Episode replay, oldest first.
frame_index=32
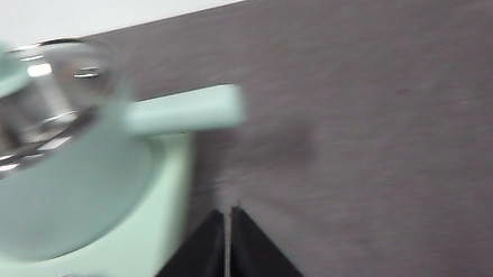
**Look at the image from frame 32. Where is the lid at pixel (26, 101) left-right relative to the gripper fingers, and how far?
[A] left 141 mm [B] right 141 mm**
[A] left 141 mm

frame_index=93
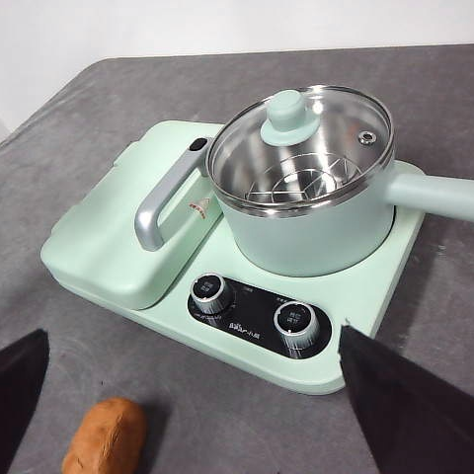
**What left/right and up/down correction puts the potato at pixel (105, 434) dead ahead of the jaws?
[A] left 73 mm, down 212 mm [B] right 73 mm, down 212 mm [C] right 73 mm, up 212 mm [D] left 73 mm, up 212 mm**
[A] left 73 mm, down 212 mm

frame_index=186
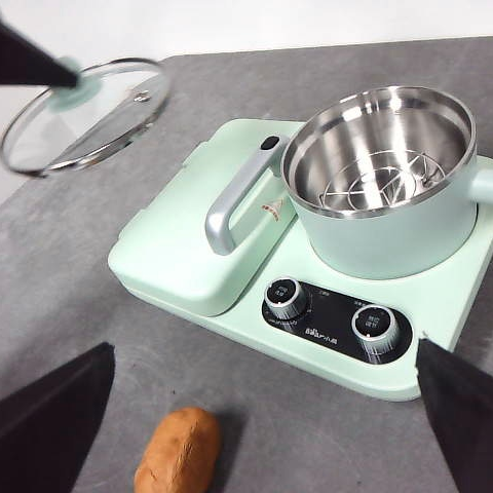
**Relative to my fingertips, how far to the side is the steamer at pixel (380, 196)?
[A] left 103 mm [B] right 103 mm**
[B] right 103 mm

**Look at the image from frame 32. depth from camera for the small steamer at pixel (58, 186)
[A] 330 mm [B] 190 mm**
[A] 330 mm

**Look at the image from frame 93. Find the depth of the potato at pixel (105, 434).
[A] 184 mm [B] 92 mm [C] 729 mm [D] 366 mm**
[D] 366 mm

